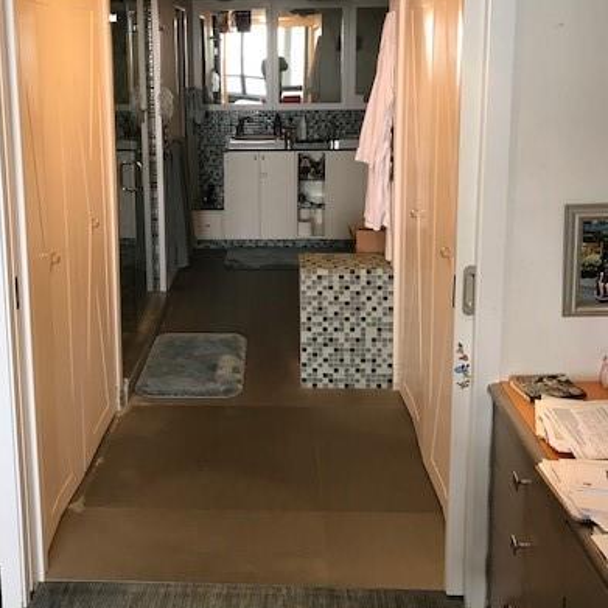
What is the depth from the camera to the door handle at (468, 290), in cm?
236.2
